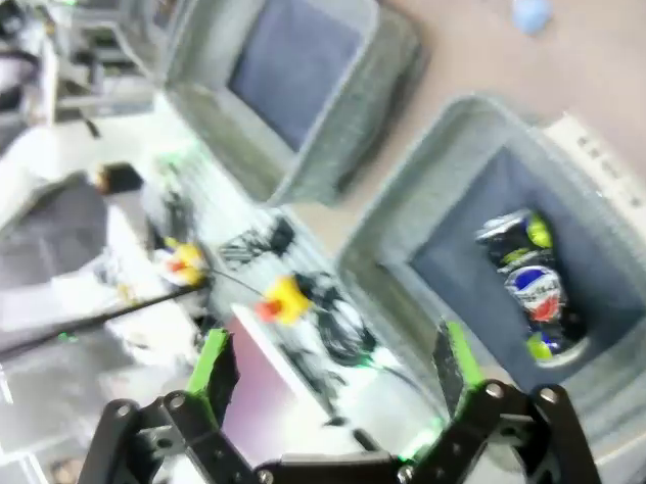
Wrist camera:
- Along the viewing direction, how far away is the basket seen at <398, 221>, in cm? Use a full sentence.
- Seen from the camera, the basket seen at <398, 221> lies at a depth of 37.7 cm.
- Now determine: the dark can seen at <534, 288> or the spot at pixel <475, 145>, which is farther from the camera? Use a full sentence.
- Between the spot at pixel <475, 145> and the dark can seen at <534, 288>, the one that lies farther from the camera is the spot at pixel <475, 145>.
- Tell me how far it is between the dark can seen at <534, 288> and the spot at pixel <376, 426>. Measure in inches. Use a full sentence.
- As the crow flies, the dark can seen at <534, 288> to the spot at pixel <376, 426> is 13.7 in.
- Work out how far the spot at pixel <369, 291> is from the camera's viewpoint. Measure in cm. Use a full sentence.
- From the viewpoint of this photo, the spot at pixel <369, 291> is 36.2 cm away.
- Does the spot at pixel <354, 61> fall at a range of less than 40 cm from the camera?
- Yes.
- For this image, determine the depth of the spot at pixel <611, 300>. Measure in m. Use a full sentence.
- The spot at pixel <611, 300> lies at roughly 0.252 m from the camera.
